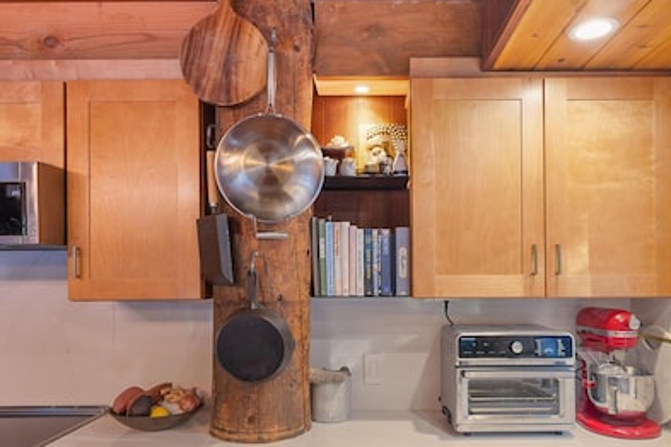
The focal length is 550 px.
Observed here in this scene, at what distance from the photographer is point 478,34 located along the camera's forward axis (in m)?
1.91

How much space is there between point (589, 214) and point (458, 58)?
67cm

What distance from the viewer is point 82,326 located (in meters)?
2.15

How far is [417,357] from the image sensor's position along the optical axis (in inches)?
81.7

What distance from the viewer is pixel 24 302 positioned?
2162 millimetres

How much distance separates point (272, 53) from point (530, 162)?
0.89 m

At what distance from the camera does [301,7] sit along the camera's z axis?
1.82 meters

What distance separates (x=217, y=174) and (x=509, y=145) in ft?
3.04

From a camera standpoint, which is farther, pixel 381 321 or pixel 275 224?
pixel 381 321

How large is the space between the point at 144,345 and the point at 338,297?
2.58 feet

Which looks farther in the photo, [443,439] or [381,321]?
[381,321]

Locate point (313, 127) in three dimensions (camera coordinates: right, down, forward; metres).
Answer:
(-0.08, -0.37, 2.13)

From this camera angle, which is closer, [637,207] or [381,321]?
[637,207]

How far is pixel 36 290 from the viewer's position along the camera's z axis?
2162 mm

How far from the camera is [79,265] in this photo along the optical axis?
1.86 metres

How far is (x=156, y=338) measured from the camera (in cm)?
213

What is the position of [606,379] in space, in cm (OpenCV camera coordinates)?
(88, 51, 173)

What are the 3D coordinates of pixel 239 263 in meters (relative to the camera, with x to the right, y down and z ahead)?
(-0.30, 0.13, 1.75)

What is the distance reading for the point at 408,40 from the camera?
6.35 ft

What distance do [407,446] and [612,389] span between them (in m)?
0.69

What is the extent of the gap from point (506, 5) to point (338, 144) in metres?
0.73
